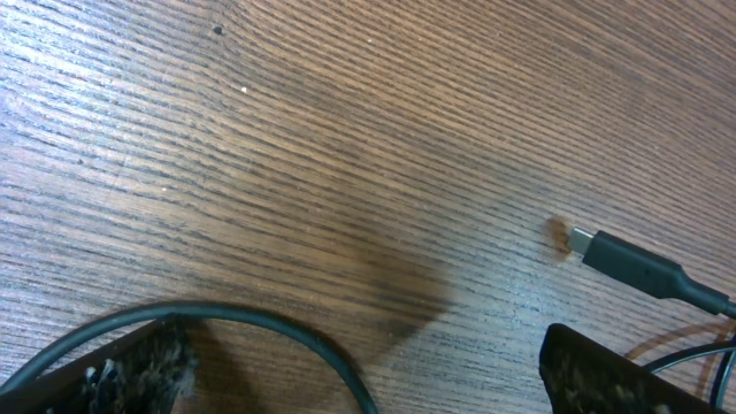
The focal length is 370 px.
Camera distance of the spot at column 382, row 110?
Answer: 4.2 inches
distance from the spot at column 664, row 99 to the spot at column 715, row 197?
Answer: 1.8 inches
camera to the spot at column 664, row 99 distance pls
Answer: 5.2 inches
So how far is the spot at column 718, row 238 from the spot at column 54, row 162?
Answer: 8.7 inches
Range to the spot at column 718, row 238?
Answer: 5.7 inches
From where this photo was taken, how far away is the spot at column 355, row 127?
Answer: 4.2 inches
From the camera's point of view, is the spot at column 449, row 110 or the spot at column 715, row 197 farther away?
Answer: The spot at column 715, row 197
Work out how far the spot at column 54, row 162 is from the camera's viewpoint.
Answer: 3.5 inches
